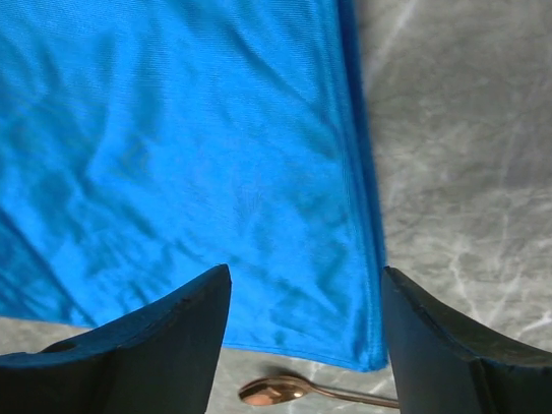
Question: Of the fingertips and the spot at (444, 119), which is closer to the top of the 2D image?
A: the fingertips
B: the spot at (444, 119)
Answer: B

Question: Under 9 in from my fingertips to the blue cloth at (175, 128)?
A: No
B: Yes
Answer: B

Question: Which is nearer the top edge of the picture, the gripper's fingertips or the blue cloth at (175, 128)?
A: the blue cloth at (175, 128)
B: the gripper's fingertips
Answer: A

